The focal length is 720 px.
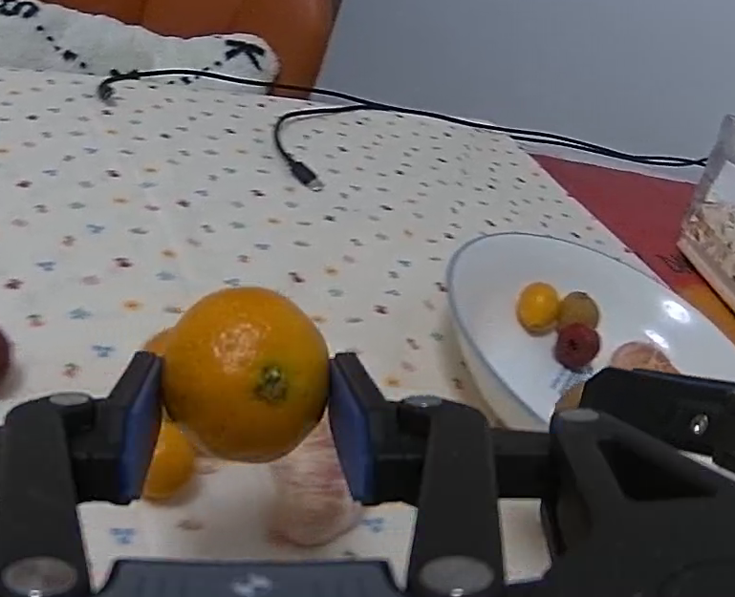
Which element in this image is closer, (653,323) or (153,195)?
(153,195)

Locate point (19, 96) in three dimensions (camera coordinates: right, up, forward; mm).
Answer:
(-230, 131, 417)

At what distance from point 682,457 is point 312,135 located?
473 millimetres

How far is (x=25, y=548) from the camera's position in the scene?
6.2cm

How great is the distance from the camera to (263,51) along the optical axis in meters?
0.797

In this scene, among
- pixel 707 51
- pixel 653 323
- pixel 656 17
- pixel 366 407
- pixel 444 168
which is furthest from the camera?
pixel 656 17

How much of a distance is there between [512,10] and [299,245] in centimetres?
112.4

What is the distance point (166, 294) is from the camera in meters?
0.313

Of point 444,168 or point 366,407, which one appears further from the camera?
point 444,168

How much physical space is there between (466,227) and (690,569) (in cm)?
43.6

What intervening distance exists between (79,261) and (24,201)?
0.181 ft

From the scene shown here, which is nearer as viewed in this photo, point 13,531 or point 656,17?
point 13,531

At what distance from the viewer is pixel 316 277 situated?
371 millimetres

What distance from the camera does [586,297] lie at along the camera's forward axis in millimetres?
391

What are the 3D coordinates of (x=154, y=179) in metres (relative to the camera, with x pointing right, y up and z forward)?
(-0.122, 0.068, 0.392)

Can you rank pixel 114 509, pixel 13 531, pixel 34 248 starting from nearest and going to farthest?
pixel 13 531 → pixel 114 509 → pixel 34 248

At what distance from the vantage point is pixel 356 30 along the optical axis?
1.772 meters

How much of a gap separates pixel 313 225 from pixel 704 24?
882 mm

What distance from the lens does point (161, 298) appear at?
31.0cm

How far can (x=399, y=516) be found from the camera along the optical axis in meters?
0.257

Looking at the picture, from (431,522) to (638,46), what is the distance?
1187mm

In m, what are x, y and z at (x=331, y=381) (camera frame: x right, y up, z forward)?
(-0.008, -0.018, 0.152)

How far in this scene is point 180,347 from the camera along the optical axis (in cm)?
14.6
